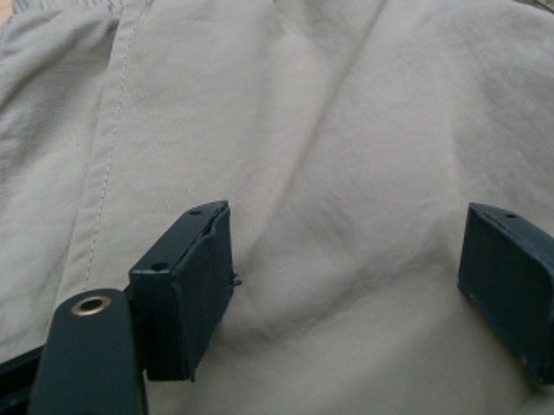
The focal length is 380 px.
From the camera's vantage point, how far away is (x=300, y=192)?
10.7cm

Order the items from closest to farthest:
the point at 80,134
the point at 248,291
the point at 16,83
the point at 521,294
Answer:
the point at 521,294 → the point at 248,291 → the point at 80,134 → the point at 16,83

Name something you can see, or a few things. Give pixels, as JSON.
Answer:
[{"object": "fabric", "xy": [359, 130]}]

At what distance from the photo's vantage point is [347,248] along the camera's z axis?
97 millimetres

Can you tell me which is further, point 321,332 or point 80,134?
point 80,134

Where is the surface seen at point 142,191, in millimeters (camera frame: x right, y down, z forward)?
(-38, -5, 110)

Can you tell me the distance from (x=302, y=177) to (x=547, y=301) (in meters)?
0.068

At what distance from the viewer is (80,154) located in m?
0.122

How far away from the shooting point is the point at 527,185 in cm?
10.9

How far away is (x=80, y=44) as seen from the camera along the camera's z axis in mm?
159

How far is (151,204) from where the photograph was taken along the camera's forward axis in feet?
0.350

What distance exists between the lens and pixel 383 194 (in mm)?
104

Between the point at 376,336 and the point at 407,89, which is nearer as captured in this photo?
the point at 376,336

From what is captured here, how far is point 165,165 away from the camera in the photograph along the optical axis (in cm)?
11.7

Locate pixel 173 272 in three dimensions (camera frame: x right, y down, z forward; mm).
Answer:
(-18, 11, 68)

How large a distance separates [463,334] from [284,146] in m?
0.072

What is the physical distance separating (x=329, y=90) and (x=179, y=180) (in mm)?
64

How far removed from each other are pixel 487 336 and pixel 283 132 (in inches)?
3.21
